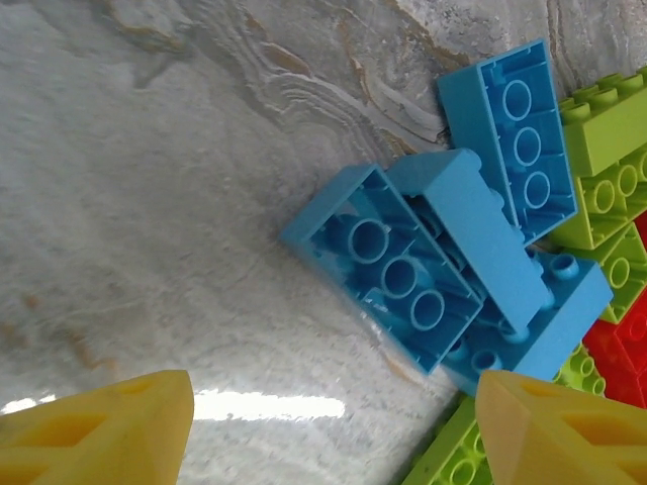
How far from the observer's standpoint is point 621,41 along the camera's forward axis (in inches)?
7.16

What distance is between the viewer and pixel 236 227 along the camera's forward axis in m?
0.120

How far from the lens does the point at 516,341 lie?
0.138 meters

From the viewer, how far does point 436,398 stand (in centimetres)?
16.2

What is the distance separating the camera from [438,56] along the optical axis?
0.142 metres

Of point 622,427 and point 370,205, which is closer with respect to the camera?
point 622,427

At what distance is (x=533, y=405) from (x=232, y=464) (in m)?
0.099

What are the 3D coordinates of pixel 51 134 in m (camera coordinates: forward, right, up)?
(0.098, -0.069, 0.027)

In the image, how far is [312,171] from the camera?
0.128 m

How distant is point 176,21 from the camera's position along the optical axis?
0.106 metres

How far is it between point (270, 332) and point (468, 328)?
0.255 feet

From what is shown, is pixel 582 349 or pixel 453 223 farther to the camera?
pixel 582 349

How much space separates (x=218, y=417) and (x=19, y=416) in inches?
2.57

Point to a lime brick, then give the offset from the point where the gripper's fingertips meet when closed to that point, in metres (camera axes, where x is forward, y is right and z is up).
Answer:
(607, 131), offset (0.044, 0.096, 0.074)

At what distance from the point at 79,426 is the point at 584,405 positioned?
0.092m

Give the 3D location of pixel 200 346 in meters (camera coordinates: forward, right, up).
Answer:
(0.120, -0.039, -0.031)

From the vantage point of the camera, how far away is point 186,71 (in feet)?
0.357

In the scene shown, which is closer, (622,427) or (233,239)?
(622,427)
